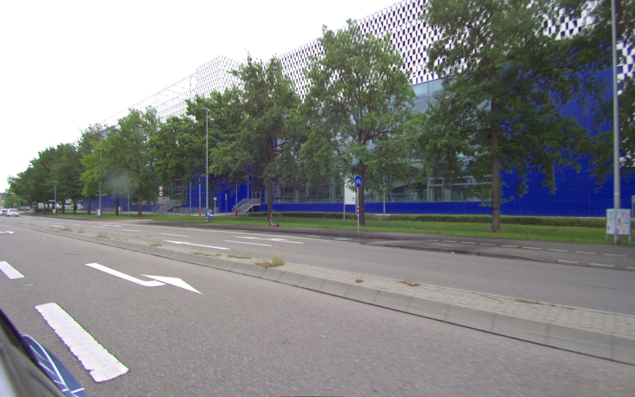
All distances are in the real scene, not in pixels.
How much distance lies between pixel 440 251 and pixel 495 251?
1.69m

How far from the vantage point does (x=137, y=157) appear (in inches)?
1983

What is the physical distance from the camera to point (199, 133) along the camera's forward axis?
3595 cm

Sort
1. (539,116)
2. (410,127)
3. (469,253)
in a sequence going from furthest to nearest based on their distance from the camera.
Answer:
(410,127), (539,116), (469,253)

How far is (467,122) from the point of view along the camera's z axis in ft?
56.6

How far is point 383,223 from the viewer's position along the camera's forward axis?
28927 mm

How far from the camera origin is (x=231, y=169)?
2987 cm

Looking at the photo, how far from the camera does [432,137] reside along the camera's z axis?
17.0 m

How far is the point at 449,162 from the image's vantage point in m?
19.2

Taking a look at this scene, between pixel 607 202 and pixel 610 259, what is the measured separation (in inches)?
1142

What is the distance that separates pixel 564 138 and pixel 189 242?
18.6m

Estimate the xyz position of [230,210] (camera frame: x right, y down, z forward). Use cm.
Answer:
(-1549, 242, 6180)

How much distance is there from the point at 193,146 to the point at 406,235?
74.2 feet

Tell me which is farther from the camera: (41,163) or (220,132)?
(41,163)

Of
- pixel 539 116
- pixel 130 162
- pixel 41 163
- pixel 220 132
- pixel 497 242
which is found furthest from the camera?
pixel 41 163

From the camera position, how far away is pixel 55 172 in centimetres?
6333

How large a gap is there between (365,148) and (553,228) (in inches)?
497

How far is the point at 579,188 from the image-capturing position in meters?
32.2

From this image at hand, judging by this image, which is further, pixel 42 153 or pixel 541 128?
pixel 42 153

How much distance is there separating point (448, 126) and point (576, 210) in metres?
25.1

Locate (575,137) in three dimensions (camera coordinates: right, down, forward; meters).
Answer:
(12.12, -2.70, 15.23)

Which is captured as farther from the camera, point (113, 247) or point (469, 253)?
point (113, 247)

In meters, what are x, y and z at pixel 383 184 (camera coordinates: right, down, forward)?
(5.69, -1.01, 26.62)
